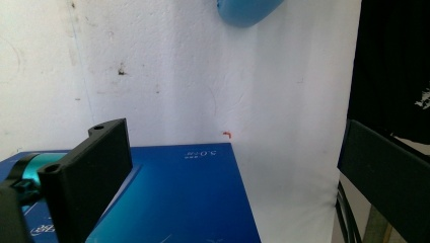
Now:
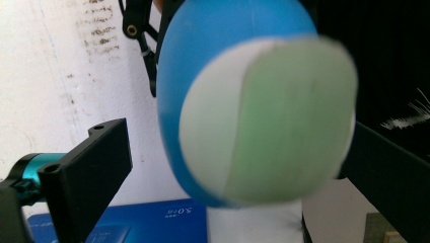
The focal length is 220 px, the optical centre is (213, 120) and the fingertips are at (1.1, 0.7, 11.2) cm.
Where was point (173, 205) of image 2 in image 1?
[194, 148]
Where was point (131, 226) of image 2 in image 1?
[142, 164]
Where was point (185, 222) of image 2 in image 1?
[210, 162]
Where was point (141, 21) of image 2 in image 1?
out of view
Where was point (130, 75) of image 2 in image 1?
out of view
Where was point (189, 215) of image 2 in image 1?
[213, 156]
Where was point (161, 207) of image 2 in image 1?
[179, 149]
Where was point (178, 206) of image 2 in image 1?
[200, 149]
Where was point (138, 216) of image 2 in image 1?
[151, 156]
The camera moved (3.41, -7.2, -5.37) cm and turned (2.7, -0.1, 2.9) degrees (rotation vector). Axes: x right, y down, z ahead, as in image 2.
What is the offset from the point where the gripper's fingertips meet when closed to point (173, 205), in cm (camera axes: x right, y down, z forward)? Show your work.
In image 1: (194, 148)
Lens distortion: small
Without the rotation = (194, 148) rotated by (-2.7, 0.1, -2.9) degrees = (196, 160)
Disparity in y = 160 − 205 = -45 px
Pixels from centre = 160 − 120 = 40 px
Depth = (focal length × move down − pixels from centre × move ahead) ÷ disparity = (220 × (-7.2) − 40 × (-5.37)) ÷ (-45) = (-1584 − (-214.8)) ÷ (-45) = -1369.2 ÷ (-45) = 30.4 cm
Right of the camera = (x − centre x) × depth ÷ focal length = (173 − 213) × 30.4 ÷ 220 = -5.5 cm
Down from the camera = (y − centre y) × depth ÷ focal length = (205 − 120) × 30.4 ÷ 220 = 11.7 cm
From the fingertips = (right, down, depth) − fingertips = (-5.5, 11.7, 30.4) − (1.1, 0.7, 11.2) = (-6.6, 11.0, 19.2) cm
Would closing now pinch that exact spot? no
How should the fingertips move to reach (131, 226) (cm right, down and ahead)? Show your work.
In image 1: (142, 164)
Lens distortion: small
Without the rotation = (142, 164) rotated by (-2.7, 0.1, -2.9) degrees = (144, 178)
Disparity in y = 178 − 226 = -48 px
Pixels from centre = 178 − 120 = 58 px
Depth = (focal length × move down − pixels from centre × move ahead) ÷ disparity = (220 × (-7.2) − 58 × (-5.37)) ÷ (-48) = (-1584 − (-311.46)) ÷ (-48) = -1272.54 ÷ (-48) = 26.5 cm
Right of the camera = (x − centre x) × depth ÷ focal length = (131 − 213) × 26.5 ÷ 220 = -9.9 cm
Down from the camera = (y − centre y) × depth ÷ focal length = (226 − 120) × 26.5 ÷ 220 = 12.8 cm
From the fingertips = (right, down, depth) − fingertips = (-9.9, 12.8, 26.5) − (1.1, 0.7, 11.2) = (-11.0, 12.1, 15.3) cm
Would closing now pinch that exact spot? no
